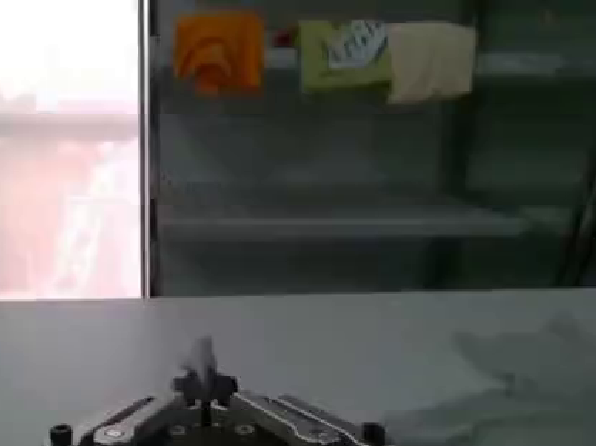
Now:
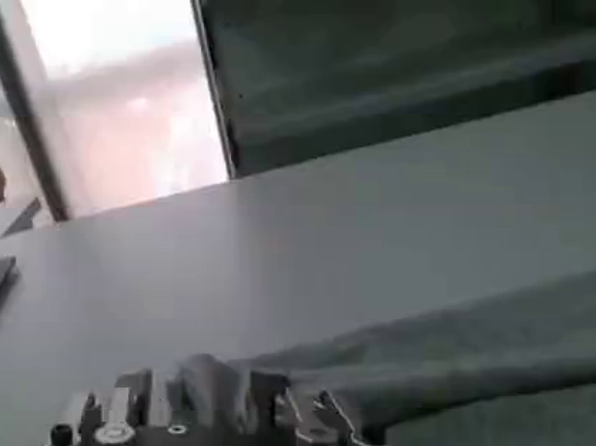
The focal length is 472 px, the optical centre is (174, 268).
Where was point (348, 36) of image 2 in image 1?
[280, 153]
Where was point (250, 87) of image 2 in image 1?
[180, 174]
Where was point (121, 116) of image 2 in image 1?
[42, 165]
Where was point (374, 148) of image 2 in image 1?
[305, 300]
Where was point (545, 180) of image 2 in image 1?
[484, 402]
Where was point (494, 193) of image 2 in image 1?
[435, 406]
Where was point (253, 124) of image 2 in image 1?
[177, 216]
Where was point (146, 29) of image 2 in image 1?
[88, 88]
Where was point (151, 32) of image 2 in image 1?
[94, 92]
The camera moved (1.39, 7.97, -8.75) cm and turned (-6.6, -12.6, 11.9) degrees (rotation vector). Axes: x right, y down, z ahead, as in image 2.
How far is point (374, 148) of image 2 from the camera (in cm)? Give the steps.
Match in image 1: (305, 300)
Lens distortion: small
Corrected for the turn = (305, 300) rotated by (6.6, 12.6, -11.9) degrees = (424, 204)
Shift in y = 204 − 148 = 56 px
Pixels from centre = 204 − 268 = -64 px
Depth = (focal length × move down − pixels from centre × move ahead) / shift = (472 × 7.97 − (-64) × (-8.75)) / 56 = (3761.84 − 560) / 56 = 3201.84 / 56 = 57.2 cm
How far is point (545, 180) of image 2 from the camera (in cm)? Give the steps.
Match in image 1: (484, 402)
Lens distortion: small
Corrected for the turn = (484, 402) rotated by (6.6, 12.6, -11.9) degrees = (672, 276)
Shift in x = 672 − 545 = 127 px
Pixels from centre = 672 − 174 = 498 px
Depth = (focal length × move right − pixels from centre × move ahead) / shift = (472 × 1.39 − 498 × (-8.75)) / 127 = (656.08 − (-4357.5)) / 127 = 5013.58 / 127 = 39.5 cm
